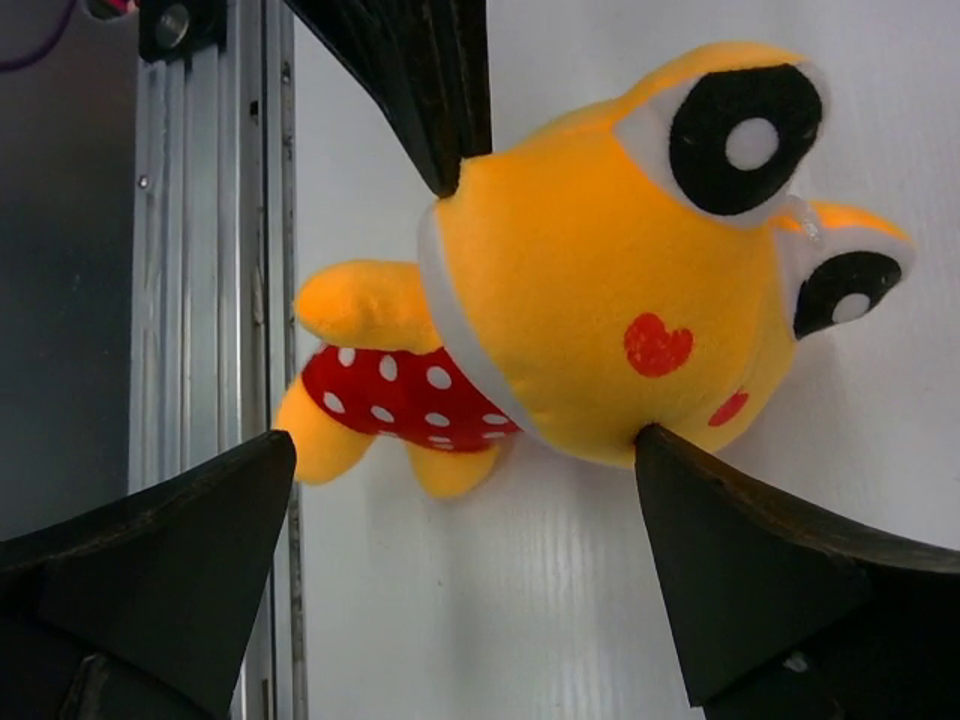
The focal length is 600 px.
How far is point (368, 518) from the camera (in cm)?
29.5
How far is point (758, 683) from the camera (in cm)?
8.3
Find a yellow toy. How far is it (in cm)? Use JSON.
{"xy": [621, 276], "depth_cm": 12.3}
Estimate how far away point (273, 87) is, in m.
0.362
